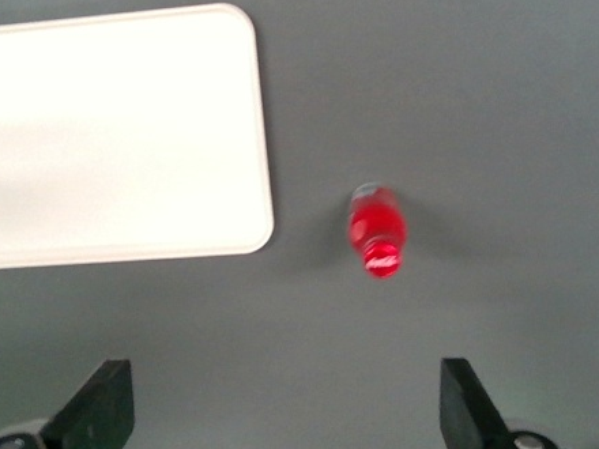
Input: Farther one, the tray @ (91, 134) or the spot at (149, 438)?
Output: The spot at (149, 438), by depth.
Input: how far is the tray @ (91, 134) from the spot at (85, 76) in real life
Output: ~5.9 centimeters
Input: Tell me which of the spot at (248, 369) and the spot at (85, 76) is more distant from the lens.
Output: My answer is the spot at (248, 369).
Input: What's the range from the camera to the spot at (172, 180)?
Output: I'd say 56.0 centimeters.
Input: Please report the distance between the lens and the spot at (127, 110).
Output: Estimated at 54.2 centimeters.
